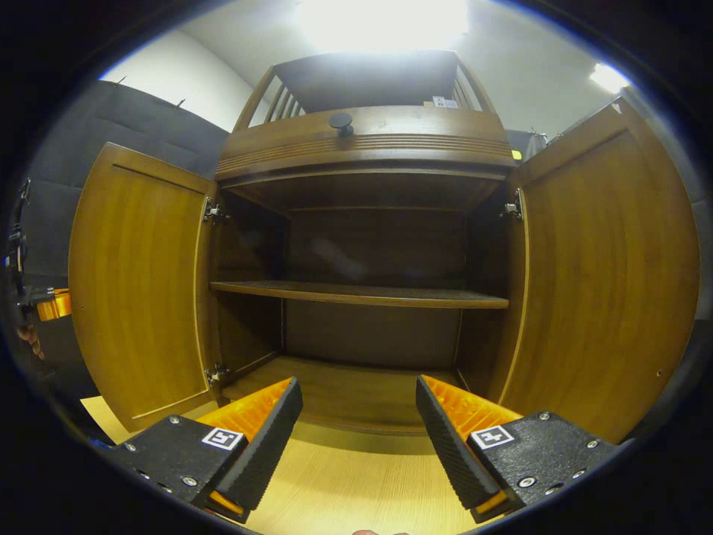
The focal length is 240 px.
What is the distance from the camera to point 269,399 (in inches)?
4.24

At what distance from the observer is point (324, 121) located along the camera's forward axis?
0.236 metres

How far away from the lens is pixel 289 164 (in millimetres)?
239

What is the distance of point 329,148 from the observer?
0.230 metres

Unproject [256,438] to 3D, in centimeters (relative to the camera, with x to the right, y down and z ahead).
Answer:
(-4.2, 7.9, 6.8)

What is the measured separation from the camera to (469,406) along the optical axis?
0.091m

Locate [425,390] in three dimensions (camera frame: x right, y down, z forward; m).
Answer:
(0.041, 0.083, 0.121)

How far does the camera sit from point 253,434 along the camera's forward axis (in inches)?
2.85

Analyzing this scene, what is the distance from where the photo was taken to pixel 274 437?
0.263ft

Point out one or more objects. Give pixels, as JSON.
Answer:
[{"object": "round knob", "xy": [340, 120]}, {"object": "double-door shoe cabinet", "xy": [365, 149]}, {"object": "bare bottom board", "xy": [344, 393]}, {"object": "pale wooden floor", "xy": [344, 483]}]

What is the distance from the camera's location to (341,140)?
229 mm
